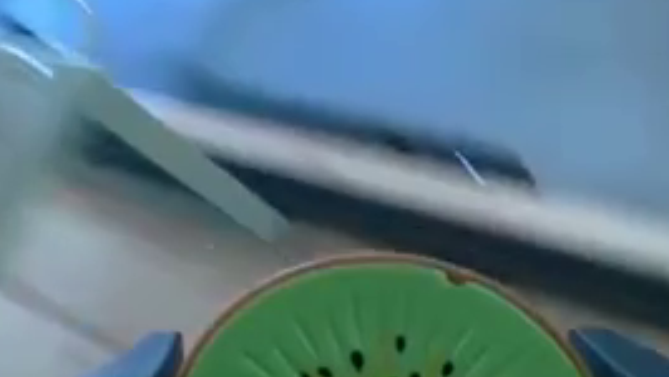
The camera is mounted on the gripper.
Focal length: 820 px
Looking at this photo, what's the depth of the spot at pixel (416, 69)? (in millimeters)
1542
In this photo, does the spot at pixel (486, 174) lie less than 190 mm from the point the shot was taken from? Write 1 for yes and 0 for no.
0
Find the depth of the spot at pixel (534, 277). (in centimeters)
33.5
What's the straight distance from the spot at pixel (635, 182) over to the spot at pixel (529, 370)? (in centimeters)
124.4
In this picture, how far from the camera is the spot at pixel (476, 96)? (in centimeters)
145.2
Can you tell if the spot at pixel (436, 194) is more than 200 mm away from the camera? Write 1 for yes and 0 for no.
1
